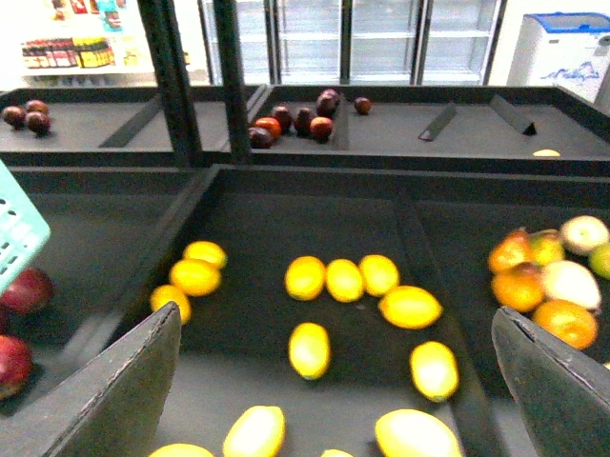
1. How far is the spot at pixel column 192, row 206 from where the picture was taken? Roughly is fine.
32 in
2. How far is the spot at pixel column 106, row 407 from me, looking through this camera? Roughly is fine.
3 in
3. Given the spot at pixel column 338, row 271 and the spot at pixel column 285, row 391, return the one farther from the camera.
the spot at pixel column 338, row 271
